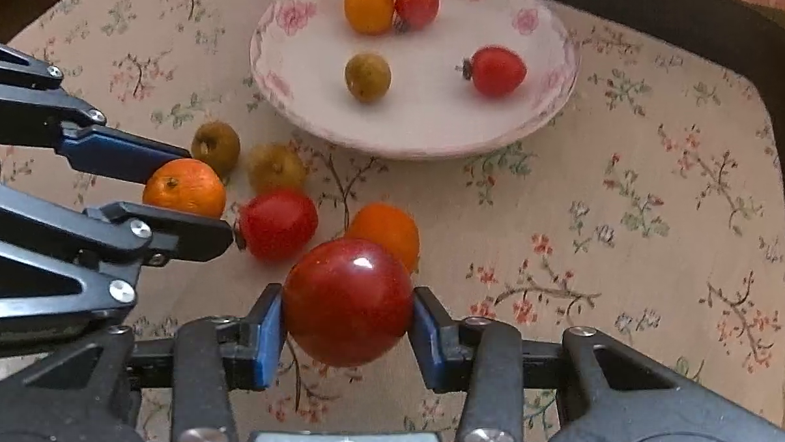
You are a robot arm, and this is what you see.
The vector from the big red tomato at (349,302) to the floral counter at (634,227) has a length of 0.168 m.
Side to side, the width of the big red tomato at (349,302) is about 0.036 m.
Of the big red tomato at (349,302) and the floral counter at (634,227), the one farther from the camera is the floral counter.
